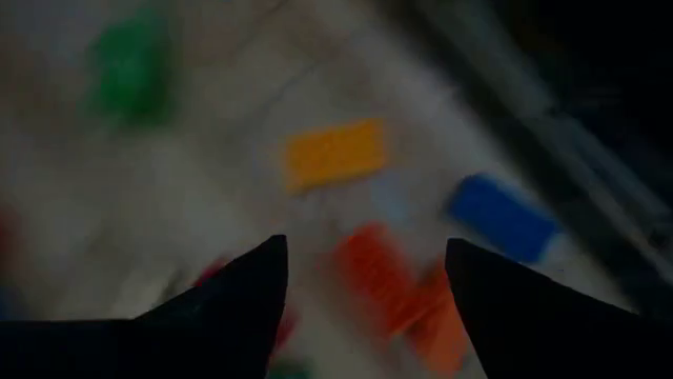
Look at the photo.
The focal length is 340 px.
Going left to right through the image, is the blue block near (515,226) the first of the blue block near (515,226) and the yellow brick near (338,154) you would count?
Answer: No
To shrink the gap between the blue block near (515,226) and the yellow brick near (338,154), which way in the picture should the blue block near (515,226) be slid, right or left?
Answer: Left
